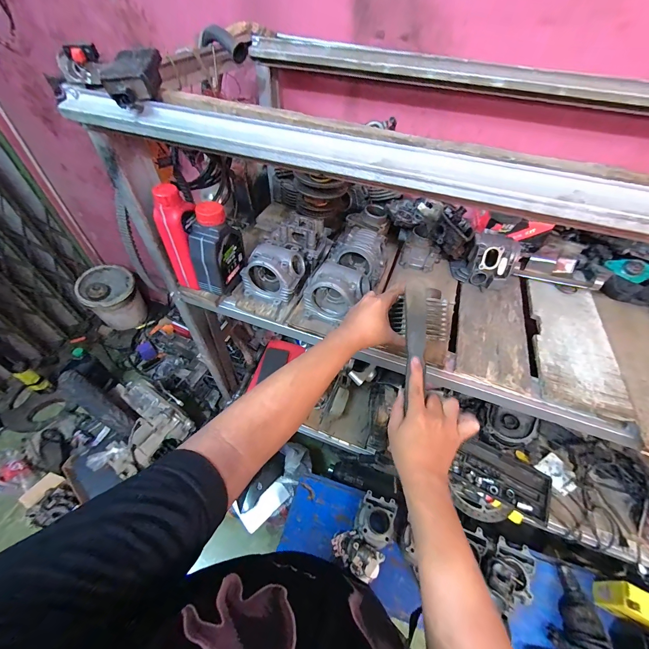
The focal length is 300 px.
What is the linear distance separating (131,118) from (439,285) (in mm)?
696

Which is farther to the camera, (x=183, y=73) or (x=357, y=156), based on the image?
(x=183, y=73)

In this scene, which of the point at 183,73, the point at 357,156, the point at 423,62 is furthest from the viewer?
the point at 423,62

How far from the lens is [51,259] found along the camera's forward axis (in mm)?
1627

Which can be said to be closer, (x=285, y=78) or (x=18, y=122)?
(x=285, y=78)

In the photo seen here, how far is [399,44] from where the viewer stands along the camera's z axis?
731mm

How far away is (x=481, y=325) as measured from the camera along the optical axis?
2.253ft

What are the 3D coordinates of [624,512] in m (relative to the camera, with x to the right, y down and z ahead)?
(0.941, 0.589, 0.945)

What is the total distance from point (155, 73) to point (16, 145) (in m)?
1.484

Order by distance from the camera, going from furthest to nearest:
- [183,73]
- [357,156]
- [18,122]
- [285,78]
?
[18,122], [285,78], [183,73], [357,156]

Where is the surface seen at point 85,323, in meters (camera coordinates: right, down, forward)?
(-1.464, -0.007, 1.847)

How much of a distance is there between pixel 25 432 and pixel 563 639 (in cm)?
228.0

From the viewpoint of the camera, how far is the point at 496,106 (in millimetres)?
746

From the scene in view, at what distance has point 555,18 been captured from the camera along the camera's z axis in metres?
0.649

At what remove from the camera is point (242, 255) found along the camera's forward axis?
2.311ft

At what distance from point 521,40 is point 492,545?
129.3 cm

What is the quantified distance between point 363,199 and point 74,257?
176.2 cm

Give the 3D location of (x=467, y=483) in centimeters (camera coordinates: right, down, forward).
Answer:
(45.9, 51.0, 96.6)

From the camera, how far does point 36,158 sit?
137.5cm

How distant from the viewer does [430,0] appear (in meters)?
0.637

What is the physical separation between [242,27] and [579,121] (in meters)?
0.804

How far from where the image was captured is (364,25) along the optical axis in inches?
28.37

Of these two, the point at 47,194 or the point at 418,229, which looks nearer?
the point at 418,229
